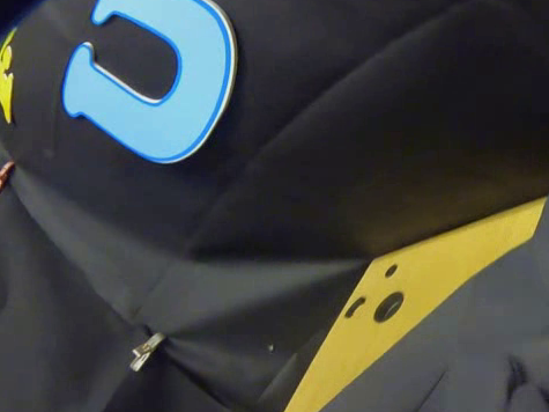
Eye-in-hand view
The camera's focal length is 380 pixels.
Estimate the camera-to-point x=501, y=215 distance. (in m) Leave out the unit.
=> 0.380
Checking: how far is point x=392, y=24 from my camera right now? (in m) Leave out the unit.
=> 0.249
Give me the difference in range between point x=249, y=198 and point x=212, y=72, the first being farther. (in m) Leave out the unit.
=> 0.167
